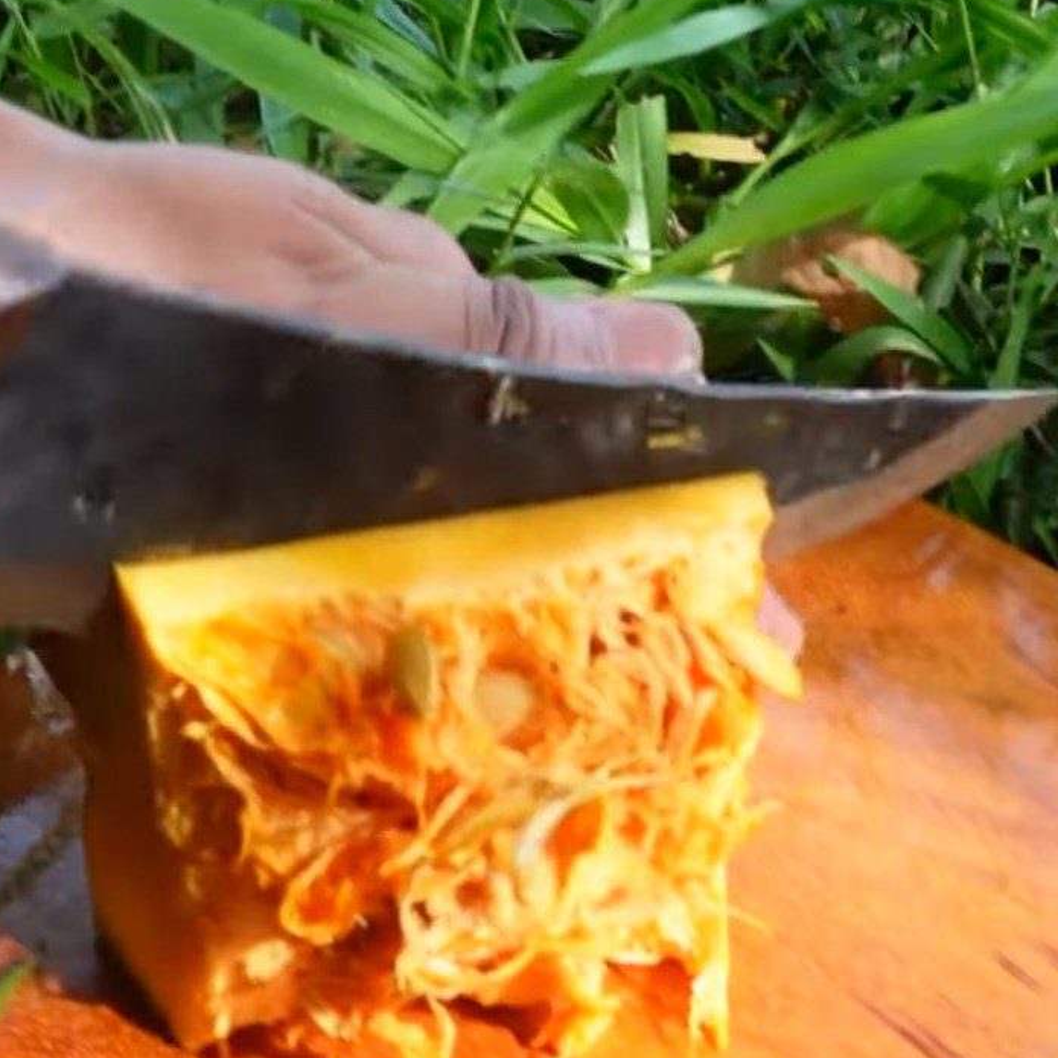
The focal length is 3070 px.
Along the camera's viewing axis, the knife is 50.2 cm out.
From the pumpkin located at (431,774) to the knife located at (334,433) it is 5.9 cm.
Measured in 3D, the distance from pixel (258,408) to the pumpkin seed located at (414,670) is 5.0 cm.
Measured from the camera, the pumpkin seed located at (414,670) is 50.3 cm away.
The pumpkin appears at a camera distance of 50.7 cm.
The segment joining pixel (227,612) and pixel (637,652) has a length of 7.1 cm.
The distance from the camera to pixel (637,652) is 51.9 cm.
